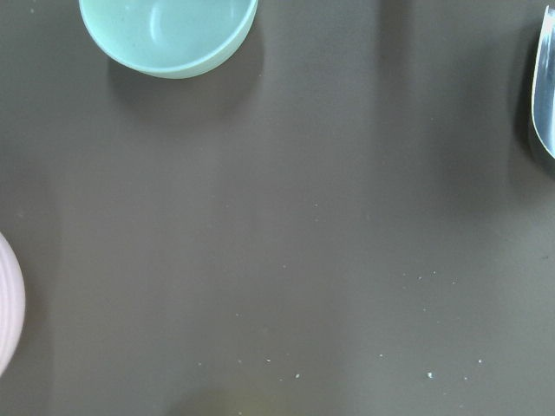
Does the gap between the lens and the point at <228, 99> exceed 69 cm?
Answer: no
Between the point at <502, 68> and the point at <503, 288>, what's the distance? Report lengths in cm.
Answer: 17.2
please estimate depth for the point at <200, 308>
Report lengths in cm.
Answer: 34.1
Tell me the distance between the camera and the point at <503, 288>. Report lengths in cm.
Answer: 30.3
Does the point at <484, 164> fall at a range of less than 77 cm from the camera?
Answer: yes
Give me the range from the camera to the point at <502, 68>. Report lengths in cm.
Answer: 31.6
